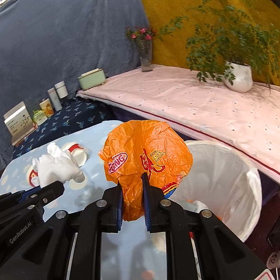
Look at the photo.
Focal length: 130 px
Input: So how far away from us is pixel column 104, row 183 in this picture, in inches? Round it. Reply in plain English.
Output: The distance from the camera to pixel column 104, row 183 is 11 inches.
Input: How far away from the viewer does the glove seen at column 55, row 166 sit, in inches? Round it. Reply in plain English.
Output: Relative to the camera, the glove seen at column 55, row 166 sits at a depth of 5 inches.
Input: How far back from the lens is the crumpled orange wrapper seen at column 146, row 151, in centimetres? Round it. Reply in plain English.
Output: From the viewpoint of this photo, the crumpled orange wrapper seen at column 146, row 151 is 12 centimetres away.
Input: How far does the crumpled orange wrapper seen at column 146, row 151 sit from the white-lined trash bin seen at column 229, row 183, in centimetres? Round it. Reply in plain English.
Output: distance from the white-lined trash bin seen at column 229, row 183 to the crumpled orange wrapper seen at column 146, row 151 is roughly 30 centimetres
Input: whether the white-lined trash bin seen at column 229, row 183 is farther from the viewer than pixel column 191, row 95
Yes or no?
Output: no
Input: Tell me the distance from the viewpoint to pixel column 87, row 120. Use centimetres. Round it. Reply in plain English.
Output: In camera coordinates, pixel column 87, row 120 has a depth of 77 centimetres.
